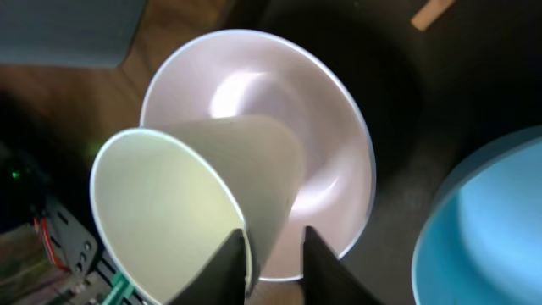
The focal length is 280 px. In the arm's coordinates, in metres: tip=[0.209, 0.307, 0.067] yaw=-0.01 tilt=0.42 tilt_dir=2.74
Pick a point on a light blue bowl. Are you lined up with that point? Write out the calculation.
Light blue bowl: pixel (477, 262)
Spot straight below the gripper: (273, 244)
Error right in the image ≈ 0.084 m
Error up in the image ≈ -0.032 m
Image right, in the arm's axes = (cos(yaw), sin(yaw)) = (cos(-0.01), sin(-0.01)) = (1.000, -0.010)
Image up, in the arm's axes = (-sin(yaw), cos(yaw)) = (0.010, 1.000)
Move = error right · image right + error up · image up = 0.084 · (1.000, -0.010) + (-0.032) · (0.010, 1.000) = (0.084, -0.033) m
Target = tip + move = (0.209, 0.307) + (0.084, -0.033) = (0.293, 0.274) m
Distance to move = √(0.084² + (-0.033)²) = 0.090 m
Lined up (within 0.02 m)? 0.090 ≥ 0.02, so no
